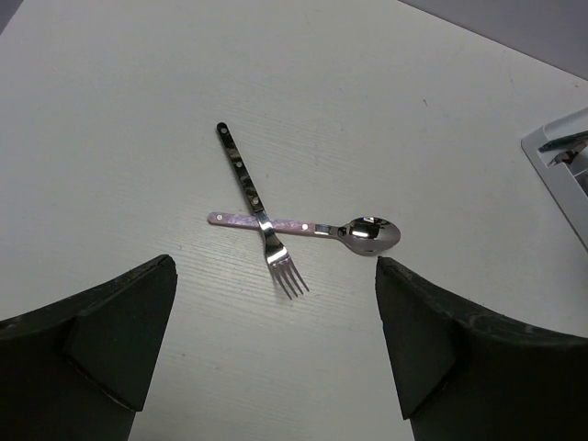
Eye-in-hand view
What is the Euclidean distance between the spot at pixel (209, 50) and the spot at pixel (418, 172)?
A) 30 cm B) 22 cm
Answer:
A
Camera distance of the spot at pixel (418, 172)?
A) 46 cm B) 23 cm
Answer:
A
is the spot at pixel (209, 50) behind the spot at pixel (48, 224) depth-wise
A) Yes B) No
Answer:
A
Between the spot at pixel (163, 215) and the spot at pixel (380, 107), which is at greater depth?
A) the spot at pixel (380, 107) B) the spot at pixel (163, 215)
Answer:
A
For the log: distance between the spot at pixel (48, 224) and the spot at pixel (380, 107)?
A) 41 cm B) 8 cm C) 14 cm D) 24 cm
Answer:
A
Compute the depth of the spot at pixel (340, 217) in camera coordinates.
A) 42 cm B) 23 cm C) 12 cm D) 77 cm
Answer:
A
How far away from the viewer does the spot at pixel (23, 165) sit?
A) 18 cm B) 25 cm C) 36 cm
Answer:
C
